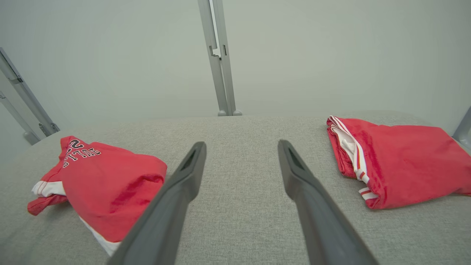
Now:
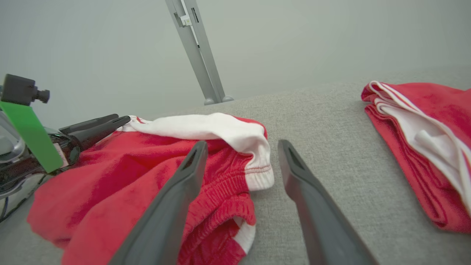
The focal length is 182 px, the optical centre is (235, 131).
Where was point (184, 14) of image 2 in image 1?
[216, 47]
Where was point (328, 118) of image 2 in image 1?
[307, 132]
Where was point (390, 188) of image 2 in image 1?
[329, 162]
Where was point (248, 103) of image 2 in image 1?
[261, 118]
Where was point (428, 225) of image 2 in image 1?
[340, 175]
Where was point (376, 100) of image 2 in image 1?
[331, 125]
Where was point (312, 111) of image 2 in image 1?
[299, 127]
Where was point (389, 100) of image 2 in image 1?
[337, 125]
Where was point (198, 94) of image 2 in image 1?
[214, 106]
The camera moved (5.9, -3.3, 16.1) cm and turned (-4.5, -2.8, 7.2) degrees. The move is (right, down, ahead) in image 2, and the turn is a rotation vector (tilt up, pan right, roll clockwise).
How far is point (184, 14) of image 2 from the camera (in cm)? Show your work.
Match in image 1: (216, 47)
Lens distortion: small
Corrected for the turn = (216, 47) rotated by (4.5, 2.8, -7.2) degrees = (213, 32)
Parallax in x = 213 - 184 = 29 px
Pixels from centre = 213 - 235 = -22 px
Depth = (focal length * move right - pixels from centre * move ahead) / parallax = (182 * 5.9 - (-22) * 16.1) / 29 = (1073.8 - (-354.2)) / 29 = 1428 / 29 = 49.2 cm
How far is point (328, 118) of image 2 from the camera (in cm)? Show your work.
Match in image 1: (307, 132)
Lens distortion: small
Corrected for the turn = (307, 132) rotated by (4.5, 2.8, -7.2) degrees = (316, 108)
Parallax in x = 316 - 328 = -12 px
Pixels from centre = 316 - 235 = 81 px
Depth = (focal length * move right - pixels from centre * move ahead) / parallax = (182 * 5.9 - 81 * 16.1) / (-12) = (1073.8 - 1304.1) / (-12) = -230.3 / (-12) = 19.2 cm
